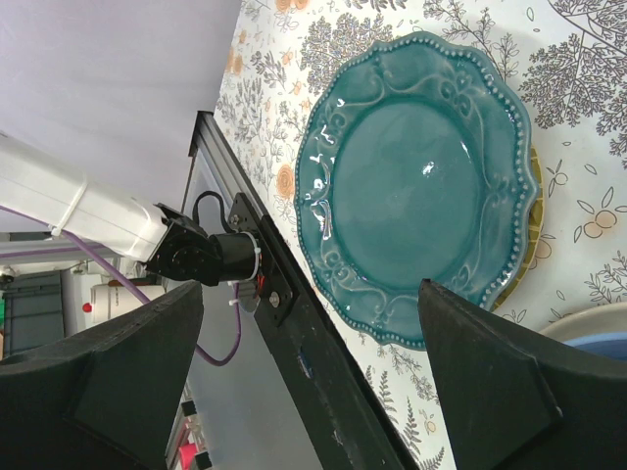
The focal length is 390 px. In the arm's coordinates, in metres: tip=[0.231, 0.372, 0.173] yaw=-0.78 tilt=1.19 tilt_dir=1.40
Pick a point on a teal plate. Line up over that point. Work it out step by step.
Teal plate: at (416, 185)
Where the gripper would land: (476, 273)
Error right in the image ≈ -0.048 m
Error up in the image ≈ 0.054 m
Image right, in the arm's axes = (cos(yaw), sin(yaw)) = (cos(-0.78), sin(-0.78)) = (0.711, -0.703)
Image up, in the arm's axes = (-sin(yaw), cos(yaw)) = (0.703, 0.711)
Move = error right · image right + error up · image up = -0.048 · (0.711, -0.703) + 0.054 · (0.703, 0.711) = (0.004, 0.072) m
Goal = tip + move = (0.231, 0.372) + (0.004, 0.072) = (0.235, 0.444) m
Length of the move = √(0.004² + 0.072²) = 0.072 m
Lined up before the move (within 0.02 m)? 0.072 ≥ 0.02, so no
